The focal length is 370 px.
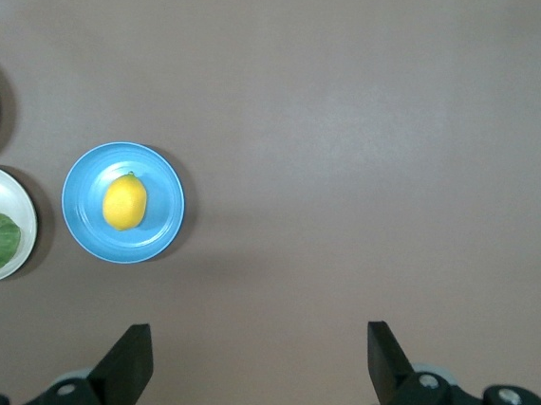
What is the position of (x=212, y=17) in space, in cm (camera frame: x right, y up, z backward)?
(-9.6, 30.5, -60.0)

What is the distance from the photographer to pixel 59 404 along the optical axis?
10.0 centimetres

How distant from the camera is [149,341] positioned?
6.11 inches

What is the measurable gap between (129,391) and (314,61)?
0.568m

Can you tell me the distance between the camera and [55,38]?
0.616m

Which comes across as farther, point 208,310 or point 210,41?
point 208,310

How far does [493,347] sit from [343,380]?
0.268 metres

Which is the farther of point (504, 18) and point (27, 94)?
point (27, 94)

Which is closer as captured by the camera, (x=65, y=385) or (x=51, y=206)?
(x=65, y=385)

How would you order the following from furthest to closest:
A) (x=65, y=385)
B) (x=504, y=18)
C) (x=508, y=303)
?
(x=508, y=303)
(x=504, y=18)
(x=65, y=385)

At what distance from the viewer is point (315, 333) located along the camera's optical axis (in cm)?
63.9

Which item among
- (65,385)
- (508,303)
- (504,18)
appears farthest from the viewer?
(508,303)

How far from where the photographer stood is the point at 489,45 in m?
0.580

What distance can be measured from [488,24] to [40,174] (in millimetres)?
792

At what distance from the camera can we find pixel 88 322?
658mm

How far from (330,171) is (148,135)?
0.312 m

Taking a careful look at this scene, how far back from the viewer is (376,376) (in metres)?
0.135

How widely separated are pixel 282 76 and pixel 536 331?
620mm

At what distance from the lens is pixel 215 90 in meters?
0.610

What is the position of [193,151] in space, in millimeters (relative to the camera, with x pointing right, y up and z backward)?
(-130, 87, -622)

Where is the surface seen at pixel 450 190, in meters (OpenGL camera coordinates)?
(0.303, 0.021, -0.605)

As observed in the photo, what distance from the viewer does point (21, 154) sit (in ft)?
2.091

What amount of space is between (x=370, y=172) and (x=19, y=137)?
0.599m
